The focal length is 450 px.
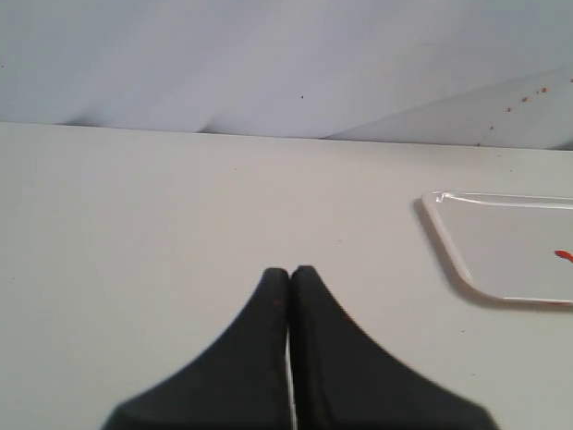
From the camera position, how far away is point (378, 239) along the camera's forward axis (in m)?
0.475

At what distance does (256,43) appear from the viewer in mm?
626

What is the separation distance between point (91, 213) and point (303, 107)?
0.340 meters

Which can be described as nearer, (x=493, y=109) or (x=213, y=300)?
(x=213, y=300)

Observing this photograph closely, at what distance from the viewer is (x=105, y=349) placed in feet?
1.121

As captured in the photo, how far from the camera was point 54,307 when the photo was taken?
1.226 feet

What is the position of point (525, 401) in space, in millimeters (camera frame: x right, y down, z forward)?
(163, 127, 320)

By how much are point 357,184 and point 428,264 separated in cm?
16.4

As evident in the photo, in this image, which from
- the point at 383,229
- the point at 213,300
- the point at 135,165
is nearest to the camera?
the point at 213,300

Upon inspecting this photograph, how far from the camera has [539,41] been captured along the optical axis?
0.630 meters

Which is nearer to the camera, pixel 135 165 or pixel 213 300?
pixel 213 300

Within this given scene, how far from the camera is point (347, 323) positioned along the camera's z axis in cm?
9.0

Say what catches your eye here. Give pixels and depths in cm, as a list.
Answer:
- white tray (455, 264): 44.1 cm
- bare white table (132, 227): 47.3 cm

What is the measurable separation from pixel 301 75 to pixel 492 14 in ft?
0.878

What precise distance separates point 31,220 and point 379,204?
379mm

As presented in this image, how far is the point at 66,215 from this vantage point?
1.593 ft

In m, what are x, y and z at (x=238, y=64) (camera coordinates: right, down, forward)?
(-0.068, -0.215, 0.641)

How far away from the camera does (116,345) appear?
345 mm
